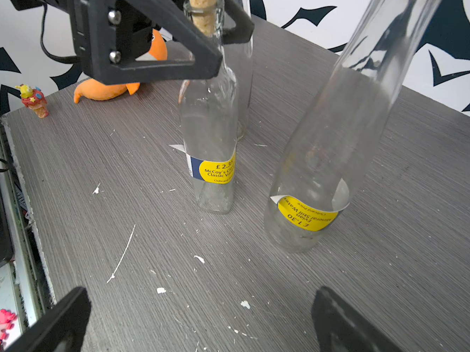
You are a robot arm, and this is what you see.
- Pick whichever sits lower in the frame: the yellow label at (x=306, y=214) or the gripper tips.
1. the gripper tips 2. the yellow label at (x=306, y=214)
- 1
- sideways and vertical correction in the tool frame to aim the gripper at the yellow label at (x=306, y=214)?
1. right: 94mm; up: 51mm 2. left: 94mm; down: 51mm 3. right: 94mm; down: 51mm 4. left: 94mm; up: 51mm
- 3
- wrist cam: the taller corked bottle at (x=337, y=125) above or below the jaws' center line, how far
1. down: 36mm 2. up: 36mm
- 2
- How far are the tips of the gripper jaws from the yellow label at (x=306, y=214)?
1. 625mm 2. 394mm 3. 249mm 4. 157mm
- 4
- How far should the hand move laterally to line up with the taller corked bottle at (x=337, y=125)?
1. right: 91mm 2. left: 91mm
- 1
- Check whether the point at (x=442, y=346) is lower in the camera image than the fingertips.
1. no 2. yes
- 2
